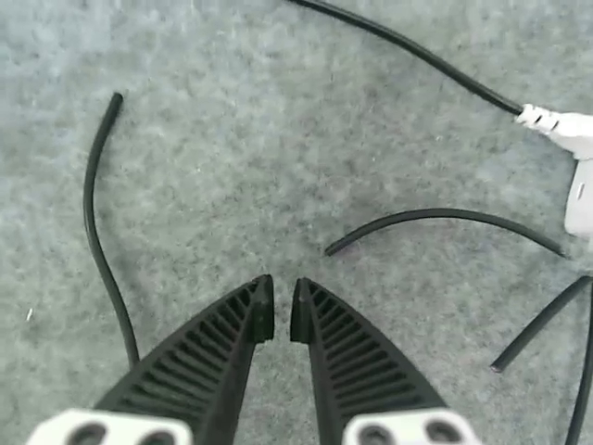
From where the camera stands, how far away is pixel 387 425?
0.240 ft

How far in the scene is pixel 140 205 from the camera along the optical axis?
0.531 feet

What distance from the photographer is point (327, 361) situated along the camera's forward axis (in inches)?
3.74

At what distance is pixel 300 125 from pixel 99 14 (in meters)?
0.09

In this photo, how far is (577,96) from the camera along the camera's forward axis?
192 mm

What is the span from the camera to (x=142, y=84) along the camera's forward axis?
0.17 meters

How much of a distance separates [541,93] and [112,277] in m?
0.20

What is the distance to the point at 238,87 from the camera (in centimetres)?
17.3

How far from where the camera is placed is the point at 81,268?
157 millimetres

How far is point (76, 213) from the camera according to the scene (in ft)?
0.52

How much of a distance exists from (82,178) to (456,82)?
0.16 meters

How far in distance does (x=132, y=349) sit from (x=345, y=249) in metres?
0.09

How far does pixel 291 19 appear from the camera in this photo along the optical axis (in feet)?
0.59

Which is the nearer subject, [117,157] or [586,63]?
[117,157]

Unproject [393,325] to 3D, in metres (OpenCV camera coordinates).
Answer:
(0.040, 0.043, 0.167)

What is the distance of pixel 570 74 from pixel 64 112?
0.22 metres

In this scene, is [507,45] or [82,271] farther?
[507,45]

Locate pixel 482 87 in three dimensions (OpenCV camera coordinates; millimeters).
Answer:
(82, -57, 183)

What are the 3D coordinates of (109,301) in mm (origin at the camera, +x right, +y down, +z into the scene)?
(-67, 31, 156)

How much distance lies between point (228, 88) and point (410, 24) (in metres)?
0.09
